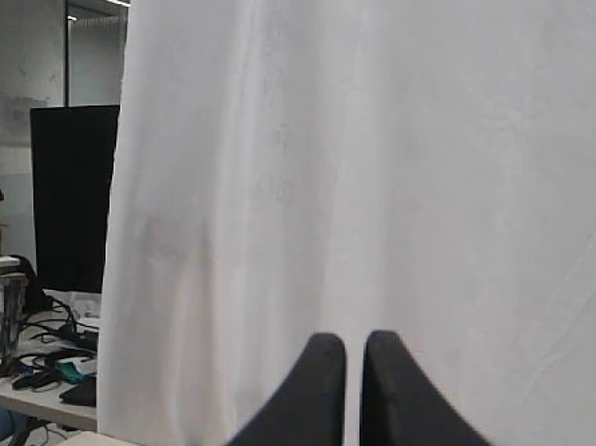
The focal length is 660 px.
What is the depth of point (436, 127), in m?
0.771
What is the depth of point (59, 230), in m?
1.333
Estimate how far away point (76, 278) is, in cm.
132.7
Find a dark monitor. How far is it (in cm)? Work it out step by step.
Pixel: (72, 138)
Endpoints: (74, 107), (74, 290)
Apparent size = 290 - 107 = 183 px
True size ≈ 36.3 cm
Depth = focal length × true size / apparent size = 660 × 36.3 / 183 = 130.9 cm
